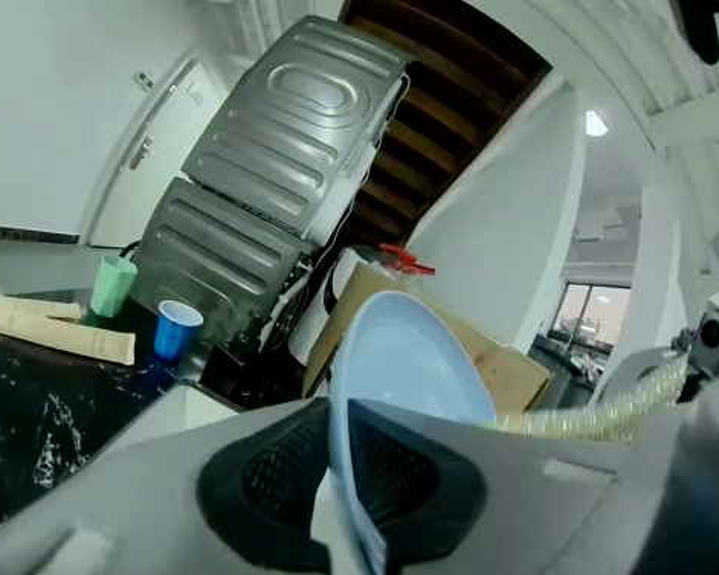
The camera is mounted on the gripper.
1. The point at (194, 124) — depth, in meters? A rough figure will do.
I'd estimate 1.79 meters.
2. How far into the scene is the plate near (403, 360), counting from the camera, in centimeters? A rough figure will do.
About 17 centimeters from the camera.
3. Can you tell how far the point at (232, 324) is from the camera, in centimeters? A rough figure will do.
About 63 centimeters.
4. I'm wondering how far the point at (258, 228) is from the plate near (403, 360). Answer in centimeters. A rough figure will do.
Estimated: 60 centimeters.
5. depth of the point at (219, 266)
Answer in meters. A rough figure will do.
That's 0.61 meters.
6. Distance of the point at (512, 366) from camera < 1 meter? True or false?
true
